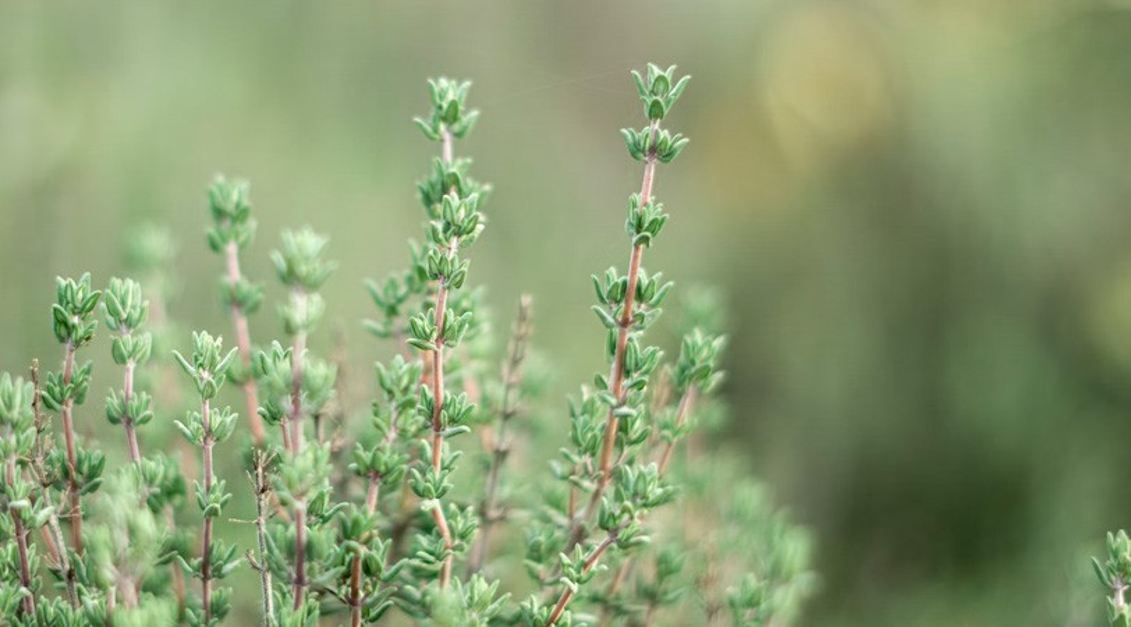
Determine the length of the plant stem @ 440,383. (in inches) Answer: I'd put the plant stem @ 440,383 at 3 inches.
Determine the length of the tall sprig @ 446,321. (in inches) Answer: I'd put the tall sprig @ 446,321 at 3 inches.
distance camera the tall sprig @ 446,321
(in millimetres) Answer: Looks like 270 millimetres.
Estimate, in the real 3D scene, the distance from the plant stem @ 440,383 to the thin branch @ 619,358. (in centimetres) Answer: approx 3 centimetres
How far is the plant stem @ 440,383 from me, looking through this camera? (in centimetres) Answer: About 27 centimetres from the camera.
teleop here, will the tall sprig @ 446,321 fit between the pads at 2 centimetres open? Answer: Yes.
